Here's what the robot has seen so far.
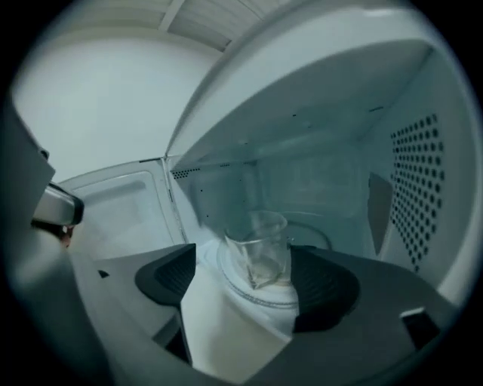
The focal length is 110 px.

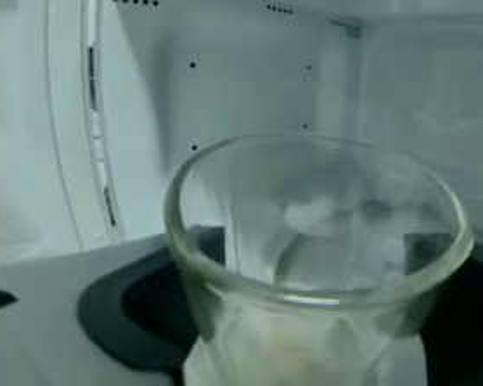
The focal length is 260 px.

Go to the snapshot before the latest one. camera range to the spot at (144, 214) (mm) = 165
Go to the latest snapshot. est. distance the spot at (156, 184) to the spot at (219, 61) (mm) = 91
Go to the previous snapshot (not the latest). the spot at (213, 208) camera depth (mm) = 255
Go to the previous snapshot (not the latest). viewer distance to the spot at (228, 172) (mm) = 277
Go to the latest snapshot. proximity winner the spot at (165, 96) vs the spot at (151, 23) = spot at (151, 23)
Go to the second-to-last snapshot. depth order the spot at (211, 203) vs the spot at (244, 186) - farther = spot at (244, 186)
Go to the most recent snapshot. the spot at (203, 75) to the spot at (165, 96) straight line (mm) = 30
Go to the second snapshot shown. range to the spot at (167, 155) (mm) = 172
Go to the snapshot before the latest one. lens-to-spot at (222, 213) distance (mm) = 272
